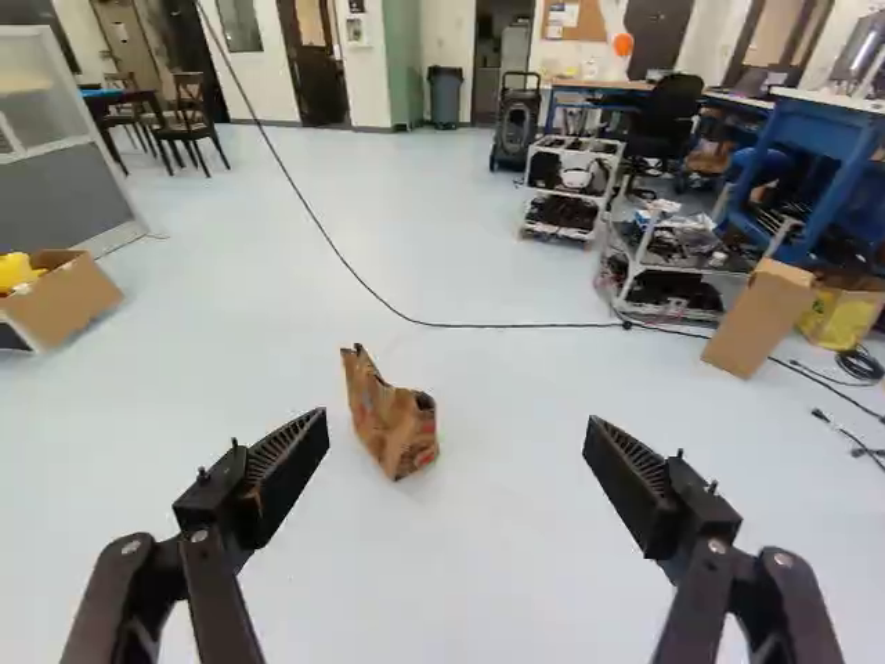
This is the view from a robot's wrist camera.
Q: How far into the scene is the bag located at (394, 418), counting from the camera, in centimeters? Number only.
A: 100.3
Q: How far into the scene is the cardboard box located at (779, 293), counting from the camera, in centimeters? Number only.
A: 124.6
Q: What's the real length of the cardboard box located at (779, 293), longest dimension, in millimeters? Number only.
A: 475
